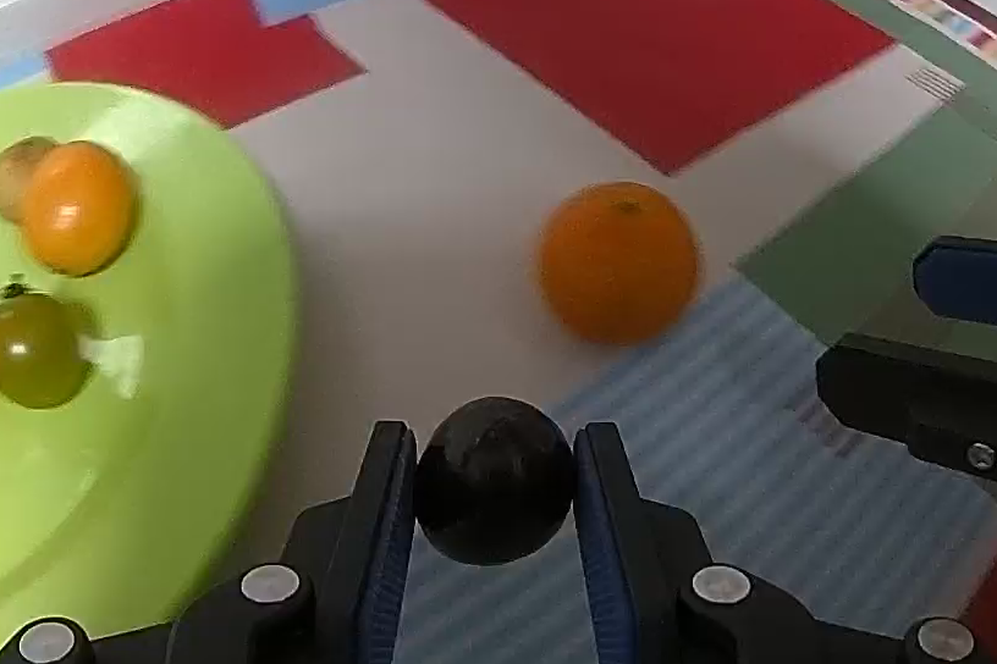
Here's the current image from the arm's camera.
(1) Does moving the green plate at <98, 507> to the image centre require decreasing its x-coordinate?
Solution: no
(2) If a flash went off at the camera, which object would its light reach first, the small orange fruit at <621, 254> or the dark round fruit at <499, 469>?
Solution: the dark round fruit
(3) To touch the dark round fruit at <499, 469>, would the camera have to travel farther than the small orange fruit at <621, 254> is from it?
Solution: no
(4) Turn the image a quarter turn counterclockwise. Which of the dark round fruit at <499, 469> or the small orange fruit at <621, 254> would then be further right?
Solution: the dark round fruit
